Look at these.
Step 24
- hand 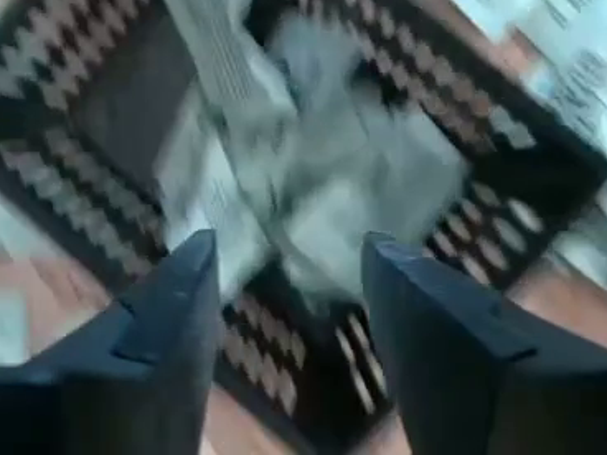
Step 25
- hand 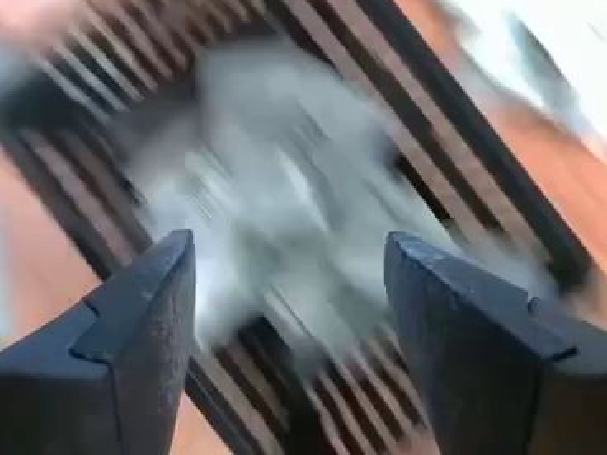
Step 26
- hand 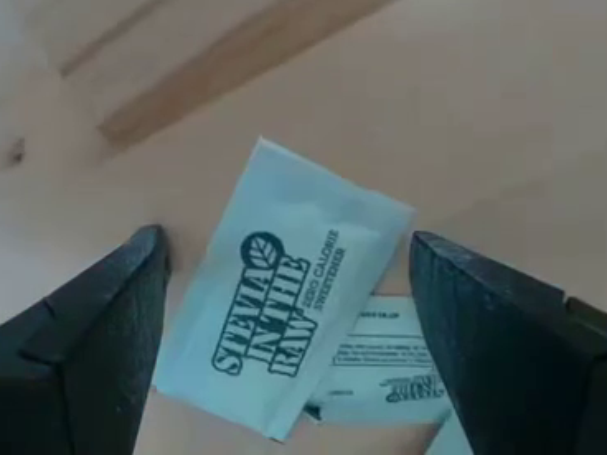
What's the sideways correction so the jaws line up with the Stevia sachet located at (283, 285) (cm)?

0.3 cm left.

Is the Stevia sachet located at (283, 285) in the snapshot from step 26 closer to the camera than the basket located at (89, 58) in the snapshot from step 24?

Yes.

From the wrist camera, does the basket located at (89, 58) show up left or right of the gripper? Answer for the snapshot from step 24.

Left.

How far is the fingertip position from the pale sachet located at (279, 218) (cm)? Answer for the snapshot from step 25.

9.4 cm.

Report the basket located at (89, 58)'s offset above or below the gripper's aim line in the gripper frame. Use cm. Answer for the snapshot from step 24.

2.3 cm up.

